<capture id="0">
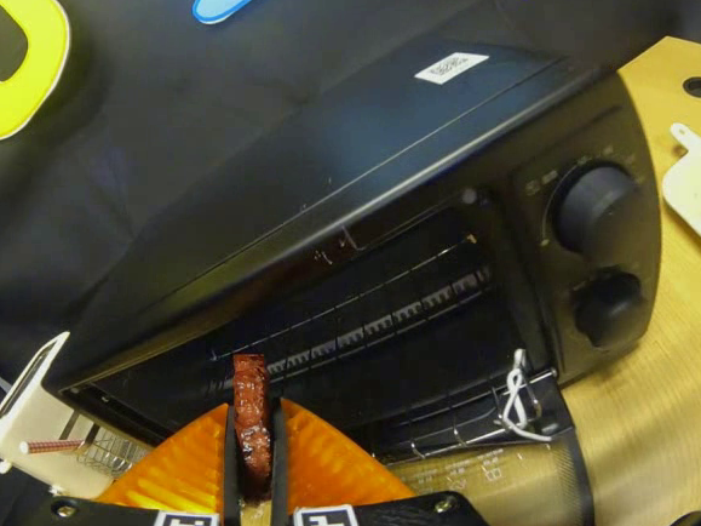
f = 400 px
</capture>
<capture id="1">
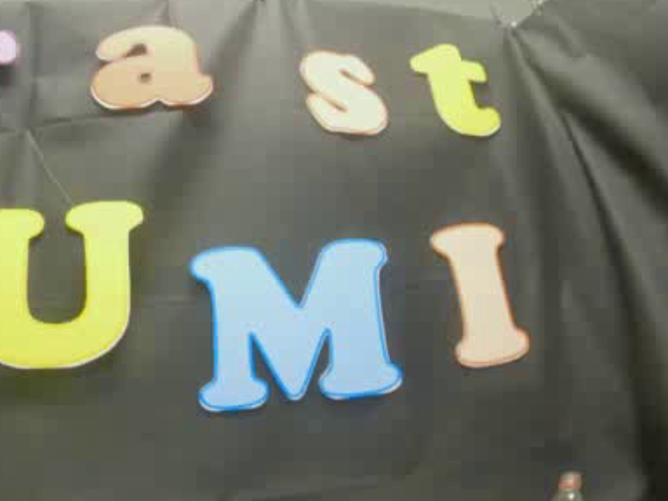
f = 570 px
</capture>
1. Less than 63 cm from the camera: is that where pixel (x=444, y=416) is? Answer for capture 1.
No.
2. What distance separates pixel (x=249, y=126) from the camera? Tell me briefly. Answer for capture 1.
115.6 cm.
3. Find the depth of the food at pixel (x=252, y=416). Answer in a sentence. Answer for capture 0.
The camera is 11.6 cm from the food at pixel (x=252, y=416).
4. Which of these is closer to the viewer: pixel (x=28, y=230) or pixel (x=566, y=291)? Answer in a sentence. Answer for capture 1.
It's pixel (x=28, y=230).
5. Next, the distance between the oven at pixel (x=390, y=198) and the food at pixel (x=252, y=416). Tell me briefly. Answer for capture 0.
Straight line: 8.7 cm.
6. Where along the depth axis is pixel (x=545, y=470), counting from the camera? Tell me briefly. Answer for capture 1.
About 104.5 cm from the camera.
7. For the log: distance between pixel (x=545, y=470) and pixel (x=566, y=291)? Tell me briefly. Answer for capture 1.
Straight line: 44.7 cm.
